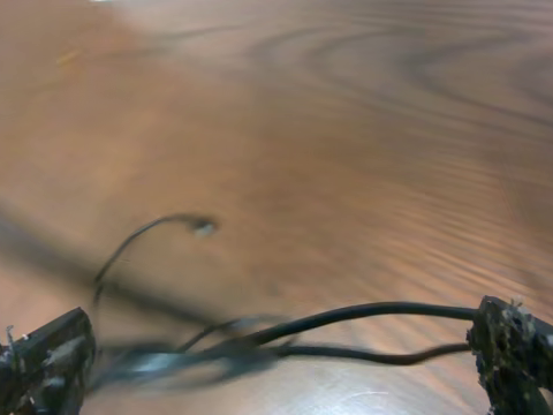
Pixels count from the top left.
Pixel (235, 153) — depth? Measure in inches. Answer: Roughly 16.8in.
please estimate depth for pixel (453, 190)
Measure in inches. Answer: Looks like 11.5in.
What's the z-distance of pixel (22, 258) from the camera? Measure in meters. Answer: 0.595m or so.
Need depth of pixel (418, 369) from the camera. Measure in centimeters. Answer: Somewhere near 26.4cm.
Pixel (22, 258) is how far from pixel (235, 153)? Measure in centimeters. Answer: Straight line: 42.4cm.
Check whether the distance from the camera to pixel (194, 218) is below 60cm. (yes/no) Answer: yes
